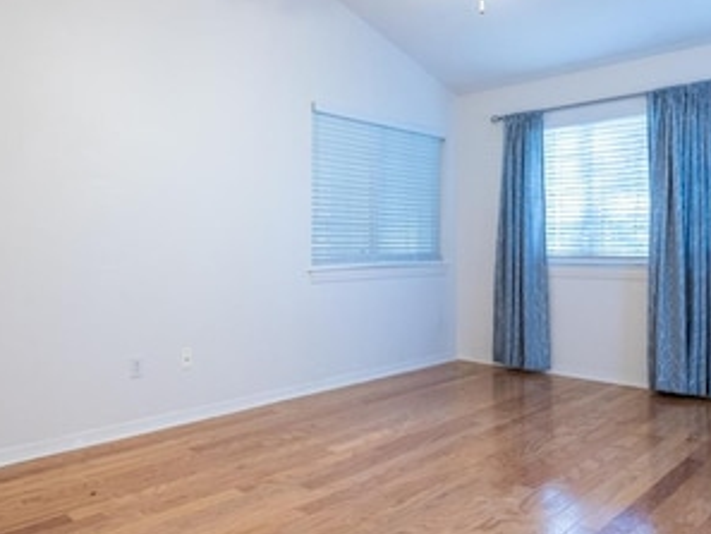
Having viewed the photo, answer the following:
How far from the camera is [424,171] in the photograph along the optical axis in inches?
208

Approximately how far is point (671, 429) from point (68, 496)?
137 inches

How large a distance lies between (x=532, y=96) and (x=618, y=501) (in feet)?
11.9

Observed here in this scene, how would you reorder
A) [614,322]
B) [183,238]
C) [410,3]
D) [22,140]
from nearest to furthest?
[22,140] → [183,238] → [410,3] → [614,322]

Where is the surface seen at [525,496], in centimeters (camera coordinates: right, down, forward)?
(66, 99, 259)

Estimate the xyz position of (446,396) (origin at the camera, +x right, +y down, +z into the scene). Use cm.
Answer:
(57, 95, 423)

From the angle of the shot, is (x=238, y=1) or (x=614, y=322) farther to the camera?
(x=614, y=322)

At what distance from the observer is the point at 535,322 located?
5.20 meters

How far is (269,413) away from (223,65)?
230 centimetres

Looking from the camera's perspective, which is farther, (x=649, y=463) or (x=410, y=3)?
(x=410, y=3)

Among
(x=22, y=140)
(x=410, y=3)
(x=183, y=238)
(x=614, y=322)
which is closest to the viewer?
(x=22, y=140)

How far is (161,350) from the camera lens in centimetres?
299

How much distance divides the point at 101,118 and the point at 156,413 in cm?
174

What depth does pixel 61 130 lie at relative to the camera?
2.46 m

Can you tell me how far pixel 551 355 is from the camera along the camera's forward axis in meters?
5.25

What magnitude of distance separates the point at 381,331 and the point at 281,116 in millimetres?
2016

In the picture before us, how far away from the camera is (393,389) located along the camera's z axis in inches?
170

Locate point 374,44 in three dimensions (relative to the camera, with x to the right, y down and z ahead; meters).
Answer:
(0.07, -1.86, 4.57)

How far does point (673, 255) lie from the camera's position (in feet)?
15.1

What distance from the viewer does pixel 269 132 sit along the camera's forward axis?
12.0 ft

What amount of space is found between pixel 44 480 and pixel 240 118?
245cm

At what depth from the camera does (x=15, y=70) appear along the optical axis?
89.0 inches

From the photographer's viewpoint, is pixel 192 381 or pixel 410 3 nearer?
pixel 192 381
